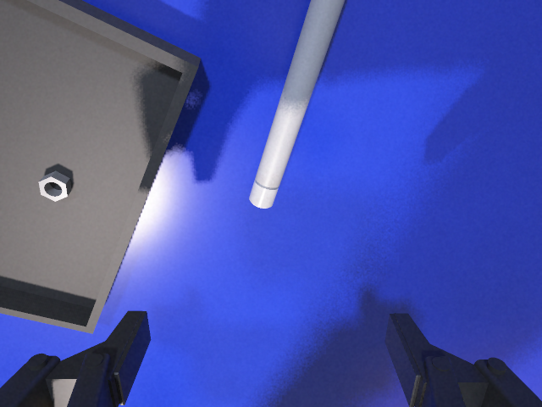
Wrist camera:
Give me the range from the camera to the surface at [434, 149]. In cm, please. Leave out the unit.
16.4

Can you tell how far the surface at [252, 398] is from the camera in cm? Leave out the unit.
24.7

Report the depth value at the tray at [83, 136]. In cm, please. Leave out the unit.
14.2

